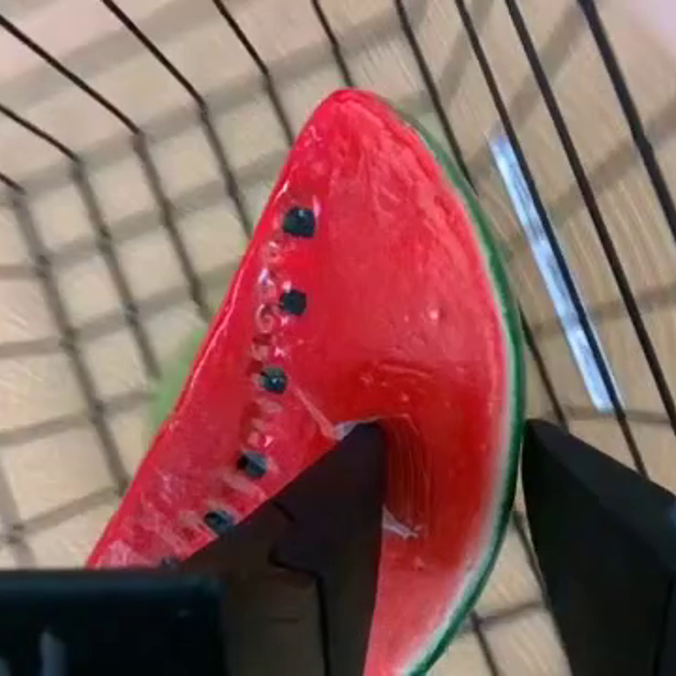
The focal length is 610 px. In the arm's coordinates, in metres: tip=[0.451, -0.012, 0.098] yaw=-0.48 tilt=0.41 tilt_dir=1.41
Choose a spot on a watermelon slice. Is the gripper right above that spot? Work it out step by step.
Watermelon slice: at (365, 327)
Spot straight below the gripper: (450, 450)
Offset right in the image ≈ -0.015 m
Offset up in the image ≈ 0.022 m
Image right, in the arm's axes = (cos(yaw), sin(yaw)) = (cos(-0.48), sin(-0.48)) = (0.887, -0.462)
Image up, in the arm's axes = (-sin(yaw), cos(yaw)) = (0.462, 0.887)
Move = offset right × image right + offset up × image up = -0.015 × (0.887, -0.462) + 0.022 × (0.462, 0.887) = (-0.003, 0.026) m
New position = tip + move = (0.451, -0.012) + (-0.003, 0.026) = (0.448, 0.014) m
Length of the move = √((-0.003)² + 0.026²) = 0.026 m
Lined up (within 0.02 m)? 0.026 ≥ 0.02, so no
